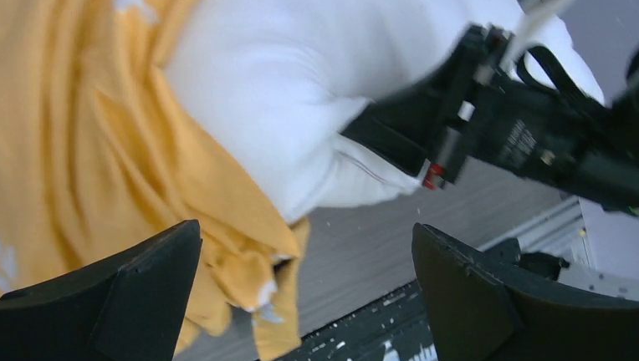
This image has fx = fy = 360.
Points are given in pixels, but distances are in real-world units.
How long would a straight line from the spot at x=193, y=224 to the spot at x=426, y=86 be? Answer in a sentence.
The distance of the spot at x=193, y=224 from the spot at x=426, y=86 is about 17.2 cm.
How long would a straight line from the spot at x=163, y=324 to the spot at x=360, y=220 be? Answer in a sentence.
The distance of the spot at x=163, y=324 from the spot at x=360, y=220 is about 42.2 cm.
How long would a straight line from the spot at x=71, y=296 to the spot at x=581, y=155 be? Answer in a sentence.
The distance of the spot at x=71, y=296 from the spot at x=581, y=155 is about 24.7 cm.
